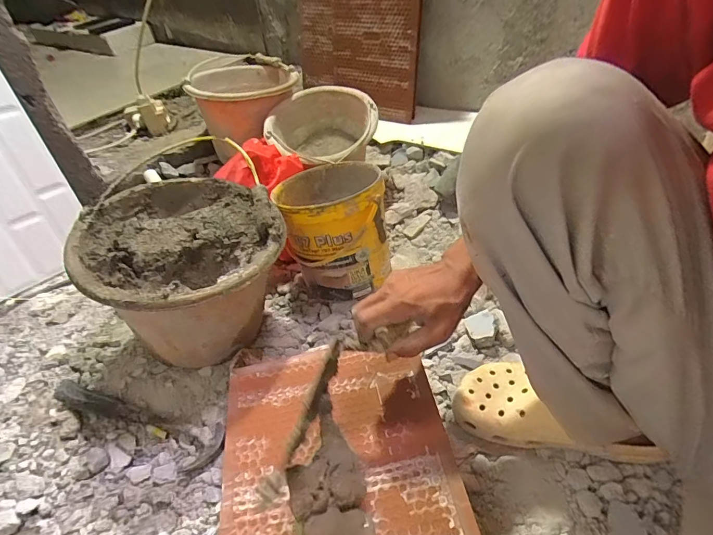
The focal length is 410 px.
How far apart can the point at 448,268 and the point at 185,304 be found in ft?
0.98

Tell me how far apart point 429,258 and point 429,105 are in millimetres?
492

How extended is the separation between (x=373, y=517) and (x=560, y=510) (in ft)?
0.71

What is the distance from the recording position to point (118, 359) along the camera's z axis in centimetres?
62.2

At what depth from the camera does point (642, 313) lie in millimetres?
255

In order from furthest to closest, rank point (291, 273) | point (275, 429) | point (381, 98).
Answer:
point (381, 98) > point (291, 273) > point (275, 429)

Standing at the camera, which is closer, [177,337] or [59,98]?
[177,337]

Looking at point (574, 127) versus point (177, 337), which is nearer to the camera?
point (574, 127)

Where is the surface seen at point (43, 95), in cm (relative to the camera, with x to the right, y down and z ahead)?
(-61.2, -33.7, 79.7)

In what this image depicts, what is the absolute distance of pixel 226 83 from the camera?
1.10 metres

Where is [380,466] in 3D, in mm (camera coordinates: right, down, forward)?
(25, 213, 435)

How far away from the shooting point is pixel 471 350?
2.042ft

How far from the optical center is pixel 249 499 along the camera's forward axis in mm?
429

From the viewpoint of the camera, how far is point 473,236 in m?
0.30

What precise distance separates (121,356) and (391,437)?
0.44 meters

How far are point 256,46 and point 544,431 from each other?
1.42 meters

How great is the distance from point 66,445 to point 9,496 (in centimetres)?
7.7

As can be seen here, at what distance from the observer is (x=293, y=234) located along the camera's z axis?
2.093 feet

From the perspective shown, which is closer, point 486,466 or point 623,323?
point 623,323

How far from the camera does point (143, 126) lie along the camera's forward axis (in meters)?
1.19

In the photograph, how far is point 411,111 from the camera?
1076 millimetres

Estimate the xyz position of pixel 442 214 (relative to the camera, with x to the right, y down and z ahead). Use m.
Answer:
(0.179, -0.112, 0.853)

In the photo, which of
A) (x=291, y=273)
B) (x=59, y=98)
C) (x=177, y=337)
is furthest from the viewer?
(x=59, y=98)
